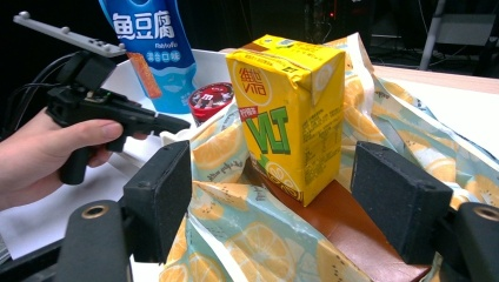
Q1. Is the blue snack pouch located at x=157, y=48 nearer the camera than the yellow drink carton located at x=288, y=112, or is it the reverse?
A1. It looks like the yellow drink carton is nearer.

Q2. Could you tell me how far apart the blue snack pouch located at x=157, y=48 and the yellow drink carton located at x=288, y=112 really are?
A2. Around 12.0 in.

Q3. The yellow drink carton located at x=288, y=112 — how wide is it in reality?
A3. About 2.8 in across.

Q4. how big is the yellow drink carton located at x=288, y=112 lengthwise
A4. 4.2 in end to end.

